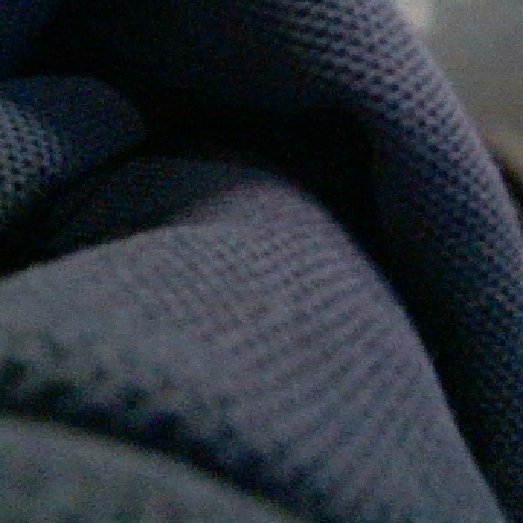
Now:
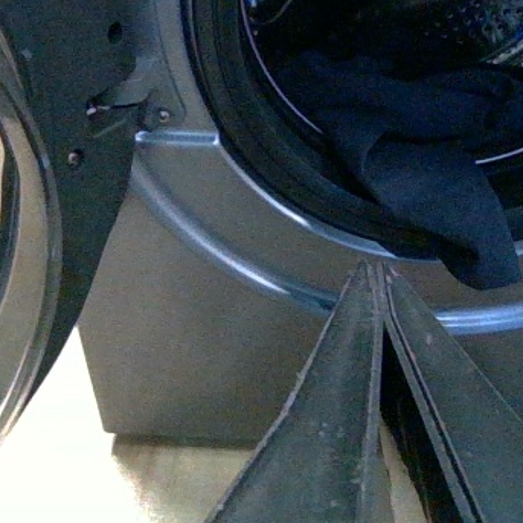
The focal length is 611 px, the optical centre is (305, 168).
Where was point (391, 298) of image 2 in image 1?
on the gripper
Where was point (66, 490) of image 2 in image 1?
out of view
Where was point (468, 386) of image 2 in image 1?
on the gripper
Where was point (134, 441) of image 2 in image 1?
out of view
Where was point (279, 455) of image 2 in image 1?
on the gripper
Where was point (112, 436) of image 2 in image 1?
out of view
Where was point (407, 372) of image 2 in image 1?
on the gripper
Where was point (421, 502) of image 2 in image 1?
on the gripper
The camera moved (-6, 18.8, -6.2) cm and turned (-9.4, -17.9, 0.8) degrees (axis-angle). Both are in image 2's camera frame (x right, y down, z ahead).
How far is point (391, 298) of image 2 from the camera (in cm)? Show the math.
In image 1: it moves with the camera, so can't triangulate
Estimated depth ≈ 8.7 cm
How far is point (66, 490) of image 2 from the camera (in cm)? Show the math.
In image 1: out of view, so can't triangulate
Estimated depth ≈ 60.7 cm
